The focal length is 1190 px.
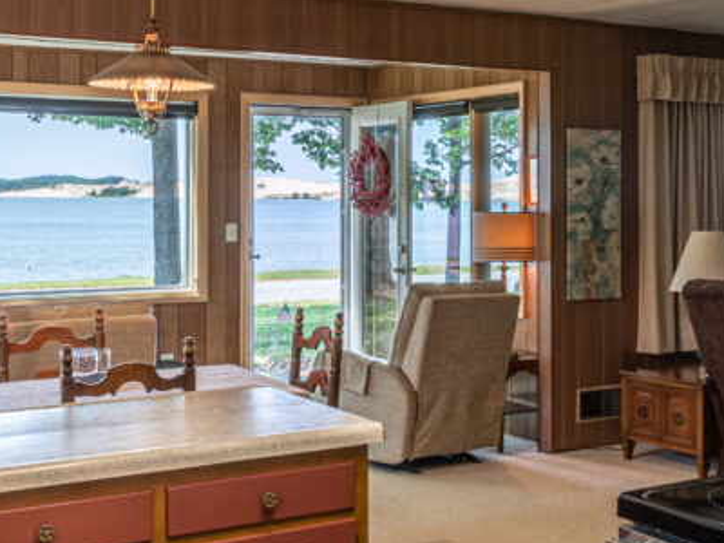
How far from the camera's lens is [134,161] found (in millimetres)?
7552

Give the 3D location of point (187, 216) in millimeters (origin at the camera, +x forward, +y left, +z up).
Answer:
(7557, 1065, 350)

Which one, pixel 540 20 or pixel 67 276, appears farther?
pixel 67 276

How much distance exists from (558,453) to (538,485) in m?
0.73

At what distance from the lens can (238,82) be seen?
24.8 ft

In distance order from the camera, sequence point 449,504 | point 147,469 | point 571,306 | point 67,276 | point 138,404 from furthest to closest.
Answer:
point 67,276 > point 571,306 > point 449,504 > point 138,404 > point 147,469

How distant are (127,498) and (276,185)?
5.46m

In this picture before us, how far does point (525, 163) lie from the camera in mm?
6418

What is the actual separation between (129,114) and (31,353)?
2.28 metres

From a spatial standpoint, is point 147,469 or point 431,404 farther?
point 431,404

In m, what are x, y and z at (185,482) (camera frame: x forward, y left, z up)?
(2.52, 0.35, -0.42)

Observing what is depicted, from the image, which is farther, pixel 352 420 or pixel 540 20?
pixel 540 20

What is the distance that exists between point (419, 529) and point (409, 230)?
3093 millimetres

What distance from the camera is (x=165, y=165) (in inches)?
298

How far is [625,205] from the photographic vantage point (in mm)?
6438

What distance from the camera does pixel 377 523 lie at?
5.04 meters

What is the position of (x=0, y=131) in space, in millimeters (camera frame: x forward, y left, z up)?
(7276, 2102, 836)

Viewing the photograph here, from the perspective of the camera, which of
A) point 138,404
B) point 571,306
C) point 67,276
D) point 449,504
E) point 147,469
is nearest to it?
point 147,469

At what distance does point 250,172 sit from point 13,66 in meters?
1.51

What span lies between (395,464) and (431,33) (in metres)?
2.11

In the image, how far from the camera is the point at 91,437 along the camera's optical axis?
263 centimetres

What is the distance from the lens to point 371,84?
8050 millimetres

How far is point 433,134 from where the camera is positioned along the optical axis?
7.55 m
